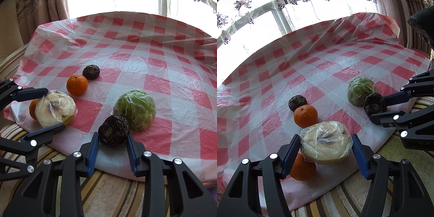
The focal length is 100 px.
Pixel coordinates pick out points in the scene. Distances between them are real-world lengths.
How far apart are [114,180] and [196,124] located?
5.98 inches

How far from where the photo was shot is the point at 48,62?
32.9cm

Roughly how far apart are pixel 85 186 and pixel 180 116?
0.549 feet

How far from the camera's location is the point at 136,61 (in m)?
0.258

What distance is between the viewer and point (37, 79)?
0.262 m

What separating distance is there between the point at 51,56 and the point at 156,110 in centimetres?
42.8

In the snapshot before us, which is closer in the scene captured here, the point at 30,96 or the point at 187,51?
the point at 30,96

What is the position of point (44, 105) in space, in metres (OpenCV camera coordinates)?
(-0.093, -0.004, 0.129)

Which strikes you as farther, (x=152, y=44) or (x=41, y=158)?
(x=152, y=44)

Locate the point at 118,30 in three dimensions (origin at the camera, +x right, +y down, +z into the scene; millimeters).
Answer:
(48, -394, 411)

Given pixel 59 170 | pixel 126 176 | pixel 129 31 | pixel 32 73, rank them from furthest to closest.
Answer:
pixel 129 31 > pixel 32 73 > pixel 126 176 > pixel 59 170

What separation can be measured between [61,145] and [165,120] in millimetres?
156

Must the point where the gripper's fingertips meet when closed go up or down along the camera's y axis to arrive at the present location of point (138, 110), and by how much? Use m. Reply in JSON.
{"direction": "up", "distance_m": 0.036}

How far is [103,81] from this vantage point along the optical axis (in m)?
0.209

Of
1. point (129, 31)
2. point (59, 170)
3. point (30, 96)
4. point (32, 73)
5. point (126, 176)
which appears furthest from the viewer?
point (129, 31)

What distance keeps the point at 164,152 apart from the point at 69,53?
449 mm

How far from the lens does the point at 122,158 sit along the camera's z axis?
0.110 meters

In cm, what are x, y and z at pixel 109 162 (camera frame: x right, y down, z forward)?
(0.1, 6.3, 10.7)

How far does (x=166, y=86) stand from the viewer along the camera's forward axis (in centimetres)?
18.4

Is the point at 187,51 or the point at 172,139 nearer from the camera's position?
the point at 172,139

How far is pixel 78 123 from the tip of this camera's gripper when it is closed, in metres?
0.059

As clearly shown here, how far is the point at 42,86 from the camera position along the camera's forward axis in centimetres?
23.1

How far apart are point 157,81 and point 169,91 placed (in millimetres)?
37

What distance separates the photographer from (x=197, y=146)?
0.334 feet

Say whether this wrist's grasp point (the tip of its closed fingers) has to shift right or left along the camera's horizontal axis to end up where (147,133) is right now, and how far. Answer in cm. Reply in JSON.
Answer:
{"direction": "right", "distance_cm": 4.6}

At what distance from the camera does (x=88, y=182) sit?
89 millimetres

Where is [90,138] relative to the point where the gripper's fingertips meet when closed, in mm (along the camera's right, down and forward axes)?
(-30, 1, 4)
